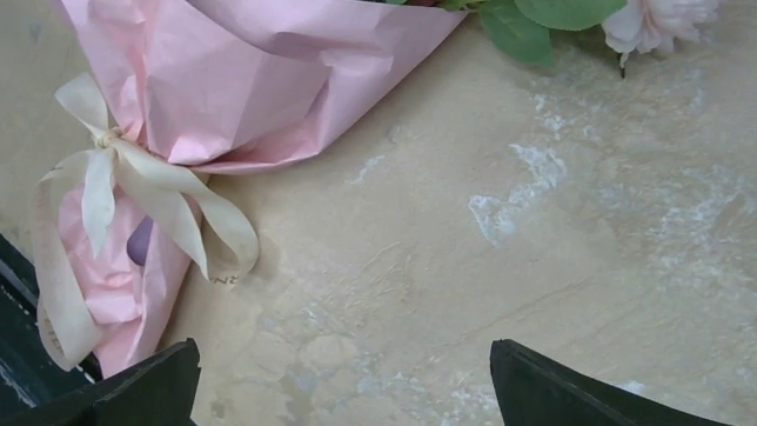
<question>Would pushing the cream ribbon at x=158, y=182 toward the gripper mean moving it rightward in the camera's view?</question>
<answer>yes</answer>
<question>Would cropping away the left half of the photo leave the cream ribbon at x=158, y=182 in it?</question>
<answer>no</answer>
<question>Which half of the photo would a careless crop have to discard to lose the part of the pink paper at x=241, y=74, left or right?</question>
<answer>left</answer>
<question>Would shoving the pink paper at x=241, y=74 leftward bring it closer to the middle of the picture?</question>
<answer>no</answer>
